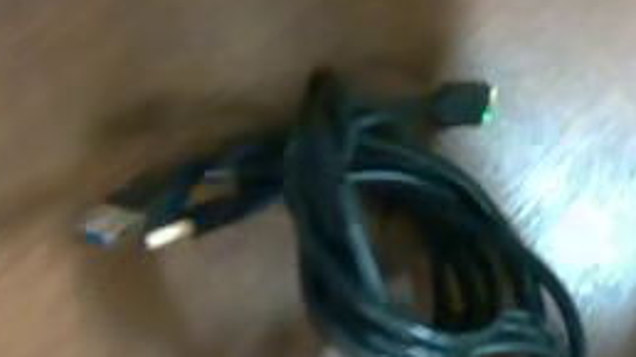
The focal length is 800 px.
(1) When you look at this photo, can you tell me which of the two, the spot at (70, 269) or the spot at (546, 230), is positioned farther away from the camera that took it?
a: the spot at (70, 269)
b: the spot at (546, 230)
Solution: b
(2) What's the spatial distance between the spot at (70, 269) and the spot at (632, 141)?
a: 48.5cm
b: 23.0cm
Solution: b
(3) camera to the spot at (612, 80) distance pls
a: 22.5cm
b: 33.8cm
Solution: b
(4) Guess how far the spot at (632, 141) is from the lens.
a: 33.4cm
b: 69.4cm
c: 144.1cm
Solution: a
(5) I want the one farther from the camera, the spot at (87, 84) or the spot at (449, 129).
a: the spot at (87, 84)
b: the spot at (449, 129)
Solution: b
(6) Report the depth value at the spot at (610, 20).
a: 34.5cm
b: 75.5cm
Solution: a
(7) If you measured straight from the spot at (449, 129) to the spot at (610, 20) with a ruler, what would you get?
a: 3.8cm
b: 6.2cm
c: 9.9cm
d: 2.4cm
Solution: c
